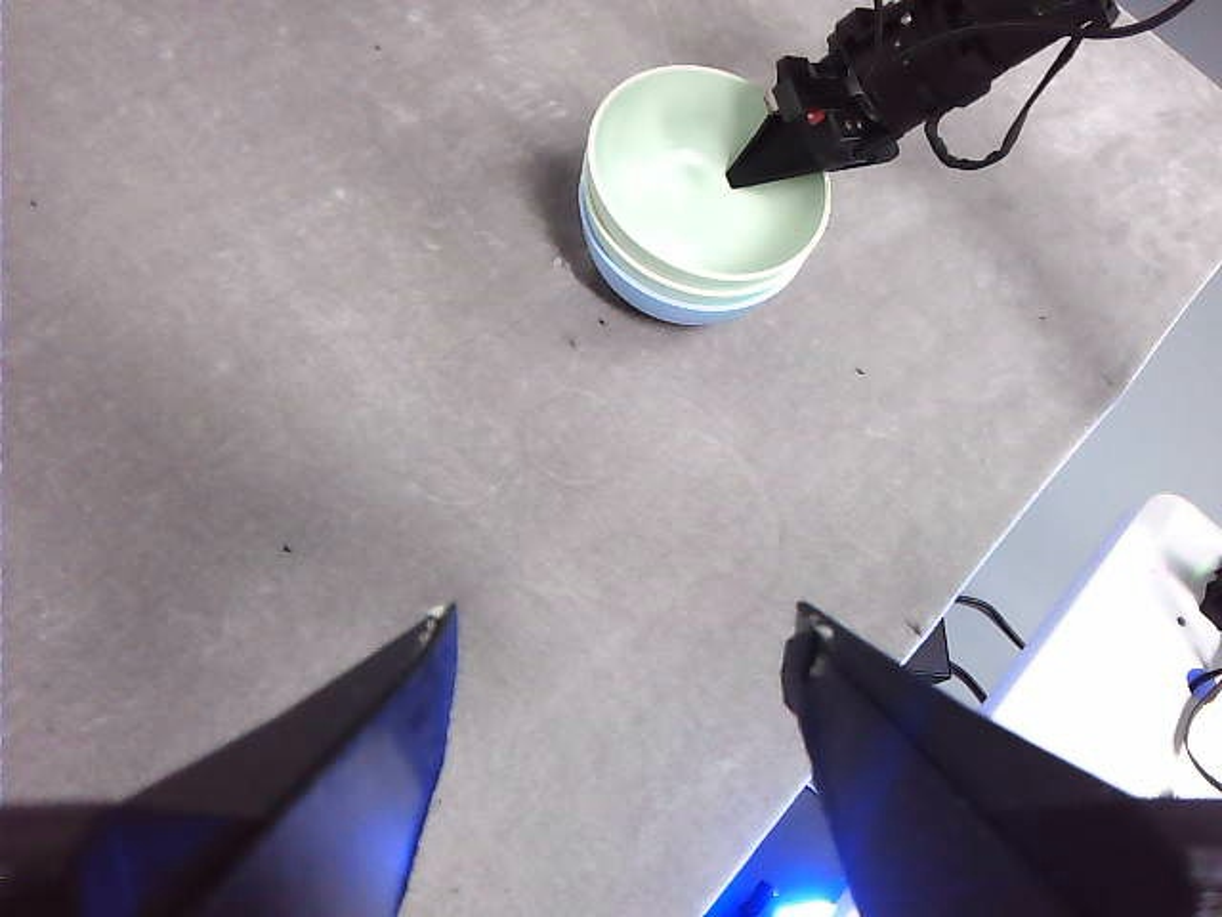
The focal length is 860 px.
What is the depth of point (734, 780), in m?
0.082
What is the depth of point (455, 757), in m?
0.396
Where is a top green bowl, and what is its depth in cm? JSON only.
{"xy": [669, 134], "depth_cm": 52.3}
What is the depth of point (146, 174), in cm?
49.0
